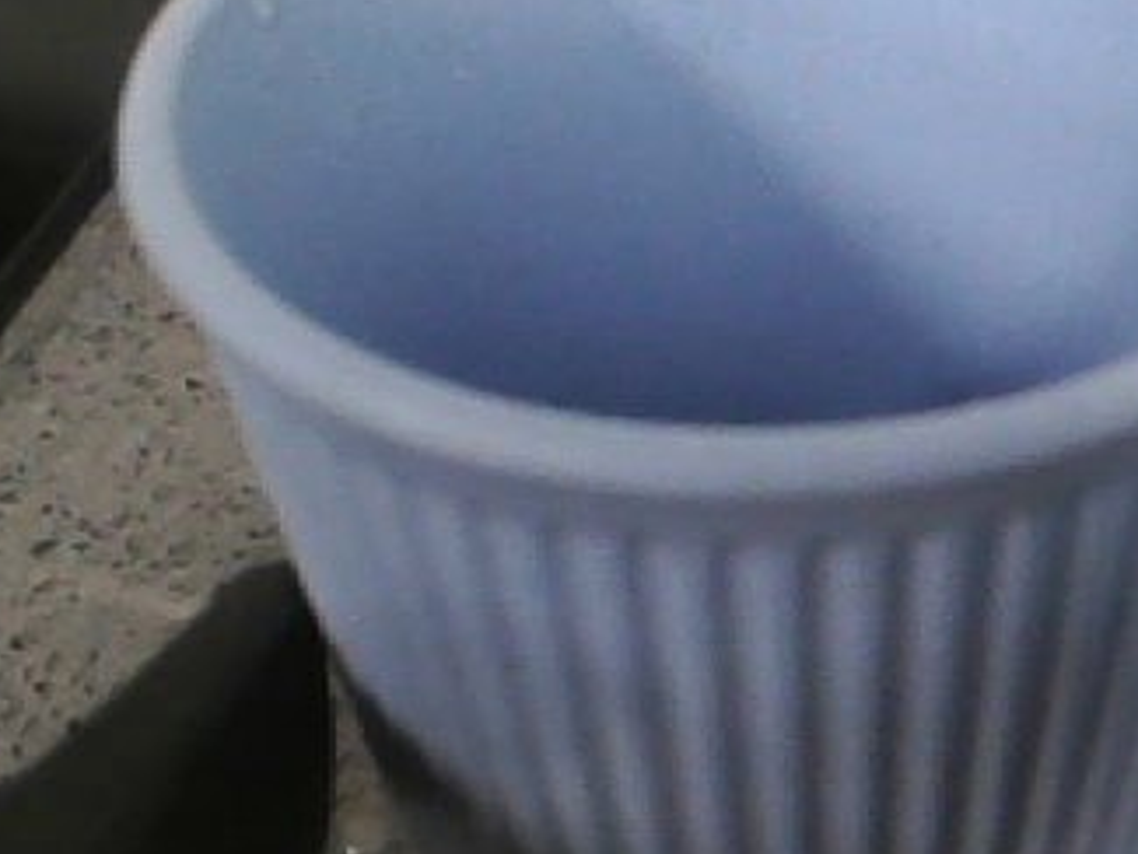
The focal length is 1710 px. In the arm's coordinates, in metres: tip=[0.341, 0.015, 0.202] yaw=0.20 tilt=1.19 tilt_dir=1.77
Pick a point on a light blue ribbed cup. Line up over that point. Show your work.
Light blue ribbed cup: at (786, 362)
Where the gripper would land: (807, 680)
Gap right in the image ~ -0.001 m
Gap up in the image ~ 0.055 m
Image right, in the arm's axes = (cos(yaw), sin(yaw)) = (cos(0.20), sin(0.20)) = (0.980, 0.199)
Image up, in the arm's axes = (-sin(yaw), cos(yaw)) = (-0.199, 0.980)
Move = gap right * image right + gap up * image up = -0.001 * (0.980, 0.199) + 0.055 * (-0.199, 0.980) = (-0.012, 0.054) m
New position = tip + move = (0.341, 0.015) + (-0.012, 0.054) = (0.329, 0.069) m
Length of the move = sqrt((-0.012)**2 + 0.054**2) = 0.055 m
Lined up to begin with (within 0.02 m)? 0.055 >= 0.02, so no
